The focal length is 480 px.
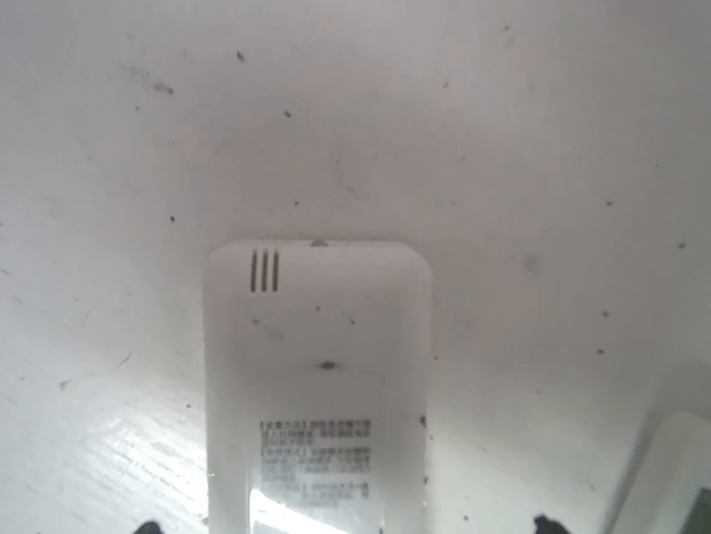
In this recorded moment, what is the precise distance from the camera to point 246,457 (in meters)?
0.113

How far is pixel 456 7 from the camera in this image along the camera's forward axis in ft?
0.387

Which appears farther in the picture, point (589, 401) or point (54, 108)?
point (589, 401)

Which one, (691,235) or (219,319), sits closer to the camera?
(219,319)

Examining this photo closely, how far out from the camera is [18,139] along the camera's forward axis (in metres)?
0.114

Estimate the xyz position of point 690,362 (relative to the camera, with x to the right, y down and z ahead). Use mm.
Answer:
(94, 25, 134)

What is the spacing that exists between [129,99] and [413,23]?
2.79 inches

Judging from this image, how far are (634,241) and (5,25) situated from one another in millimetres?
164

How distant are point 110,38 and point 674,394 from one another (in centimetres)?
17.2

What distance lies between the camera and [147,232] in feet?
0.392

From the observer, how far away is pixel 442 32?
0.118 m

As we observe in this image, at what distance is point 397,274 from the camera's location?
0.110 m

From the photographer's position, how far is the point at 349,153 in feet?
0.396

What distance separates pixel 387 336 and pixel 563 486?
0.073 meters

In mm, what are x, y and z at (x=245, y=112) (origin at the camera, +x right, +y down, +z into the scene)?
(-27, -35, 118)

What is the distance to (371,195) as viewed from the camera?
4.82 inches

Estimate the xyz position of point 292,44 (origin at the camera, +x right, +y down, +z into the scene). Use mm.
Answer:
(-15, -50, 116)

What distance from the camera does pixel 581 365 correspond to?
132 mm

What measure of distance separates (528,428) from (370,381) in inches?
2.08
